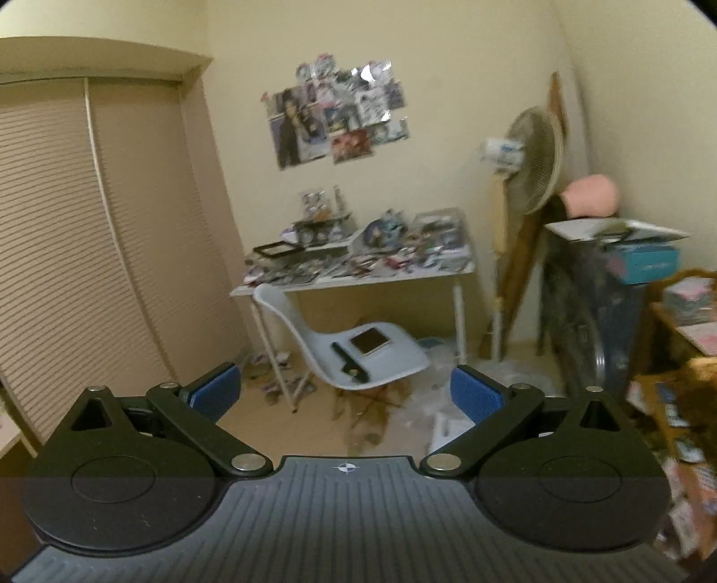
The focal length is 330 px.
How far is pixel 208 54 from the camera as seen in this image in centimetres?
139.8

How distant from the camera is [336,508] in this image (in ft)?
0.146

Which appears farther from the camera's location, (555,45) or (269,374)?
(269,374)

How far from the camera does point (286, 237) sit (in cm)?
152.4

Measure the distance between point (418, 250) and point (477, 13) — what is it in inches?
45.70

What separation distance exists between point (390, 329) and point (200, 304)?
3.174ft

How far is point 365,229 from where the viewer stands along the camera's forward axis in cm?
143.8

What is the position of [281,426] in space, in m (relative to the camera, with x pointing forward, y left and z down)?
(1.408, 0.299, 0.640)

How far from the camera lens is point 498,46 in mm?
1091

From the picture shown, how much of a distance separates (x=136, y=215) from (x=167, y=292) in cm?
39.1

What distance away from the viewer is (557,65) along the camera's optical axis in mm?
1025

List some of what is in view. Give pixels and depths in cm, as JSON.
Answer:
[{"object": "standing fan", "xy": [536, 162], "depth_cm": 101.4}, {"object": "white worktop", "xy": [359, 280], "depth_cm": 115.5}, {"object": "square brown-faced card", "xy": [370, 342], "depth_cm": 125.4}]

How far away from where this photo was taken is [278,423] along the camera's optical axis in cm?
143.7

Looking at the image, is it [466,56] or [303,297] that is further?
[303,297]

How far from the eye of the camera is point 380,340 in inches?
49.72

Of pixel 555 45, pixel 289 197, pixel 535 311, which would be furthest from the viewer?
pixel 289 197

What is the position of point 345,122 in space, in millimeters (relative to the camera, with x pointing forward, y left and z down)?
(1463, 10, -779)

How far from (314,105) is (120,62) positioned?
0.998 m
